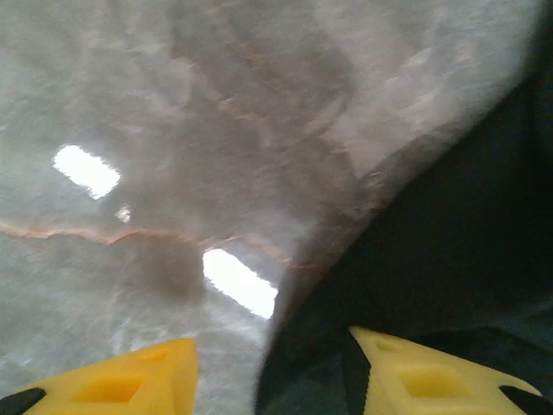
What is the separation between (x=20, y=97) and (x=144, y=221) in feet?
0.13

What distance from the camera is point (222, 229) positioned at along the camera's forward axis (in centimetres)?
9.6

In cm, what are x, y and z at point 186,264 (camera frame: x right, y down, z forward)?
(-2.4, 1.6, 10.0)

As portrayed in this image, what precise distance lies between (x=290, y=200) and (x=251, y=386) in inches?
2.64

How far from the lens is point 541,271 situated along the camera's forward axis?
86 mm

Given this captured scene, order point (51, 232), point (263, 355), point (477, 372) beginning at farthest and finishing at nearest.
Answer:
point (263, 355), point (51, 232), point (477, 372)

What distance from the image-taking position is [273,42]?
0.261ft

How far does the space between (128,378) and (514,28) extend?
0.356 ft

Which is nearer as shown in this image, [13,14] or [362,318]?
[13,14]

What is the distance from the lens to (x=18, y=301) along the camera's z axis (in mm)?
100

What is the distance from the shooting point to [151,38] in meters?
0.08

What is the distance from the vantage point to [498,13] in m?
0.08

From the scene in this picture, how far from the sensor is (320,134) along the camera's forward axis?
0.09m

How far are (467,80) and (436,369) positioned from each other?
6.4 centimetres

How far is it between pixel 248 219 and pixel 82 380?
5.0 cm

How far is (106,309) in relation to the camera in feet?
0.34

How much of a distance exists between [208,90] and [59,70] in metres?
0.03

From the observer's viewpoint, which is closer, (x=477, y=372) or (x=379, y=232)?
(x=477, y=372)

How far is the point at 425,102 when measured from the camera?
8.8 centimetres

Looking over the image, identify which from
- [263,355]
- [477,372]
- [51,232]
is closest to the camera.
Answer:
[477,372]

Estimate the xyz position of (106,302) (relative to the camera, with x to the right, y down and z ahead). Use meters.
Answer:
(-0.048, 0.027, 0.102)

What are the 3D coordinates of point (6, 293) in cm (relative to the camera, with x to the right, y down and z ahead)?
(-7.5, 2.4, 9.8)
